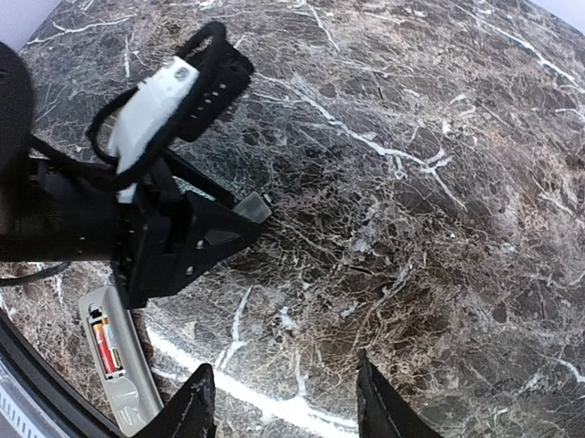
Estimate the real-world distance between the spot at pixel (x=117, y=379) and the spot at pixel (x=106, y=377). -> 0.013 m
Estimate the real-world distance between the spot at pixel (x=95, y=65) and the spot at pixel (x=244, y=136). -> 0.258 m
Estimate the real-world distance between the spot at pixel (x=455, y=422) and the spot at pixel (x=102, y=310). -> 0.304 m
